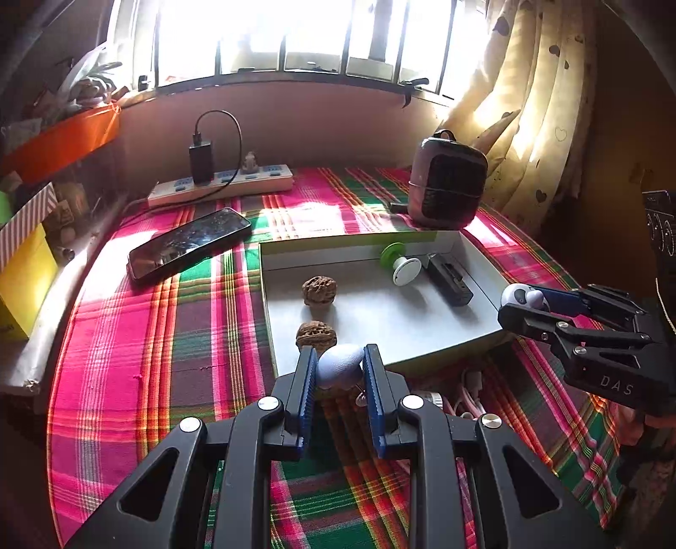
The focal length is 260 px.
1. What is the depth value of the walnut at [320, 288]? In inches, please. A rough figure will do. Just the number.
8
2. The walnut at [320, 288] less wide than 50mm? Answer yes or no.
yes
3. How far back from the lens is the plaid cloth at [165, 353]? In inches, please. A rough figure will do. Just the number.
7
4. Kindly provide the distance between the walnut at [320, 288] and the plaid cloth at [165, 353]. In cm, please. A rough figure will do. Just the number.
14
